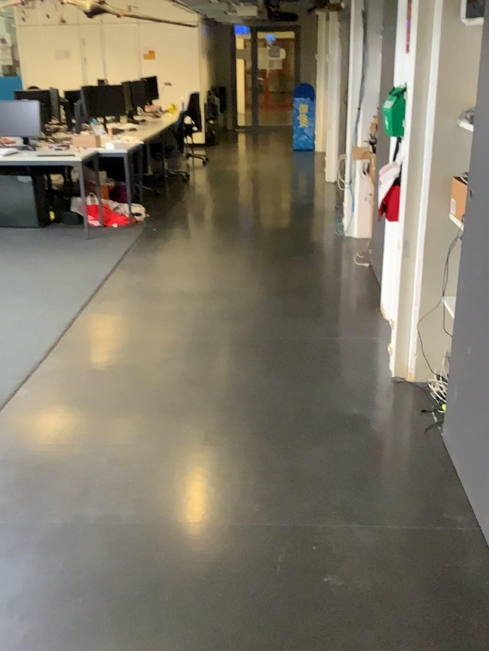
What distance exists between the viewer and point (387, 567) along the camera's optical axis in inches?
94.2

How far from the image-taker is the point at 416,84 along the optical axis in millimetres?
3446

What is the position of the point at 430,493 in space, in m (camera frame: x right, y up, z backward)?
(0.69, -0.63, -2.79)

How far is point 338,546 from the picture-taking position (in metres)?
2.51

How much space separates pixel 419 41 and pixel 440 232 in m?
0.88

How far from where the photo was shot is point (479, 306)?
102 inches

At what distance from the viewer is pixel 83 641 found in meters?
2.11

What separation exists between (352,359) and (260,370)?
0.51 metres

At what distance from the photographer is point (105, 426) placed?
339cm

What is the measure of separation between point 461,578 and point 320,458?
86 cm

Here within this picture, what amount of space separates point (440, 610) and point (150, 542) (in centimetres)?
97

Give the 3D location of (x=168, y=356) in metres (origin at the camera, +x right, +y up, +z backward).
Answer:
(-0.42, -0.17, -4.17)

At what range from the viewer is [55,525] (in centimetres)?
265

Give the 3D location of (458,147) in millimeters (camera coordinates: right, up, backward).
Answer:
(819, 681, -2919)

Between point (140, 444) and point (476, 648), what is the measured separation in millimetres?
1648

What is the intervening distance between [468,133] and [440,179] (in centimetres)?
49

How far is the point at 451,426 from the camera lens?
9.81 ft

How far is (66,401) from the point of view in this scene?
143 inches
